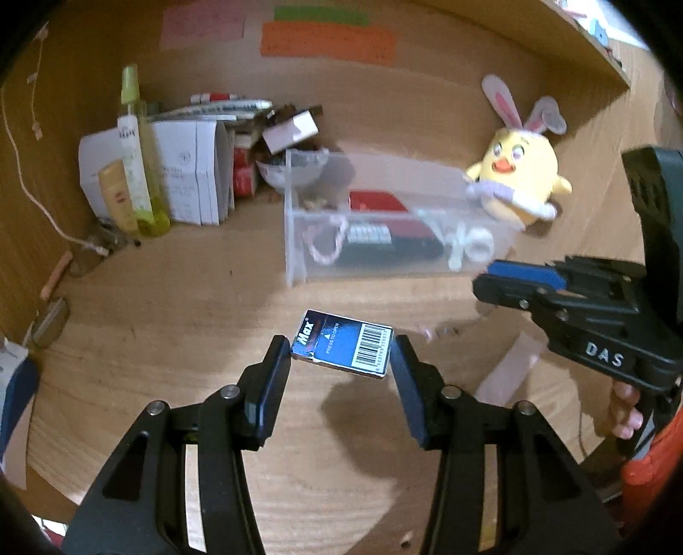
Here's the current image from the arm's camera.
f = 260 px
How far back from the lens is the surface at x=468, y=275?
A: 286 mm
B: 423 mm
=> A
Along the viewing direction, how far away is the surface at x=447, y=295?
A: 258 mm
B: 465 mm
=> A
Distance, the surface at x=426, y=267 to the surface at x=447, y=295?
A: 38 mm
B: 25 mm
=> A
